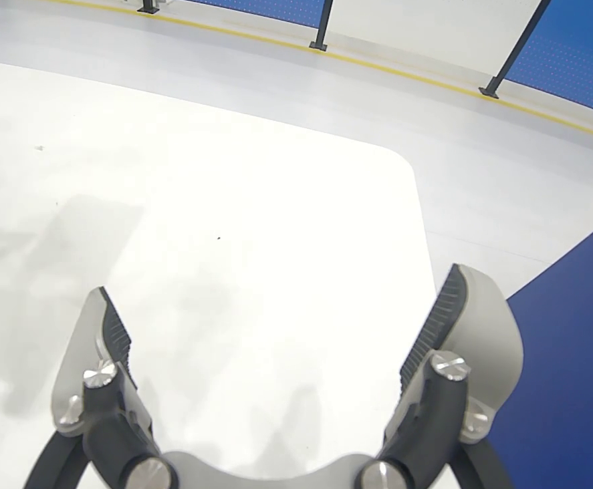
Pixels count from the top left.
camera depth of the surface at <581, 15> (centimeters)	234
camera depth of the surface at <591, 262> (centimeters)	35
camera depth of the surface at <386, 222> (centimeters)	39
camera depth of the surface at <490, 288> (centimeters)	9
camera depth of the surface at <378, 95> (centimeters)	243
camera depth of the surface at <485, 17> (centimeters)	248
